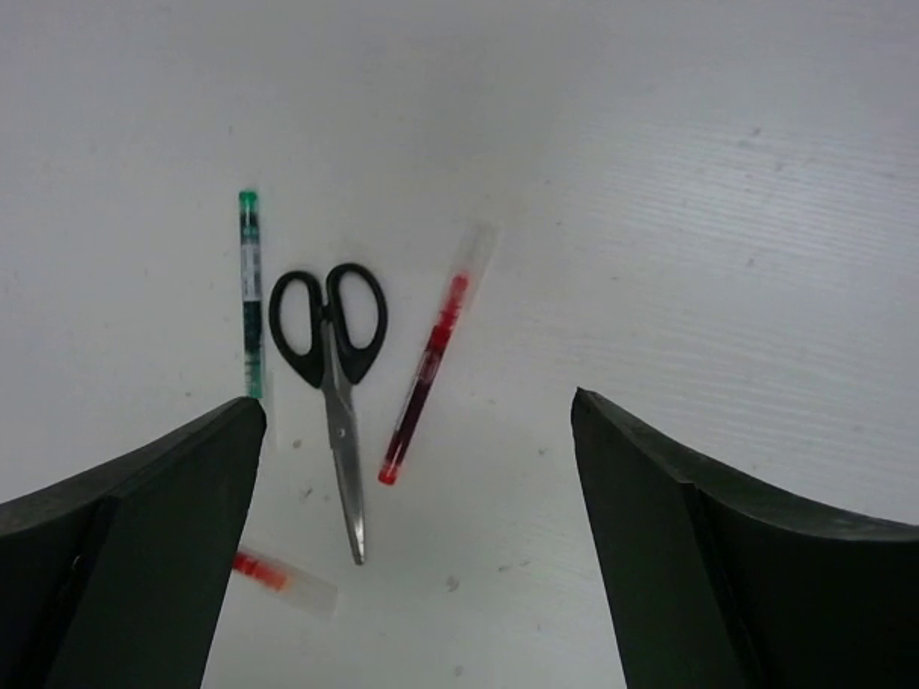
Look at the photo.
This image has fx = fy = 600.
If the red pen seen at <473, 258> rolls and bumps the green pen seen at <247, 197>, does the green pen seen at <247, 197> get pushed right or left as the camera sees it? left
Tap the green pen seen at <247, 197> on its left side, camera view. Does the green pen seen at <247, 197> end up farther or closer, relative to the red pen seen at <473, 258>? closer
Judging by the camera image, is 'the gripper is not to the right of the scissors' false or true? false
